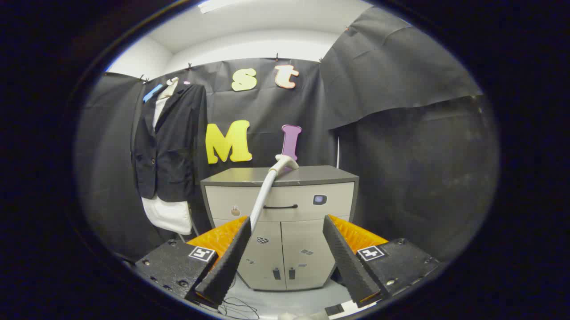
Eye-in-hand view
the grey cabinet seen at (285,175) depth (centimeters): 51.6
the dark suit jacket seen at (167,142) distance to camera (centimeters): 44.3
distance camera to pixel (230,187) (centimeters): 42.7
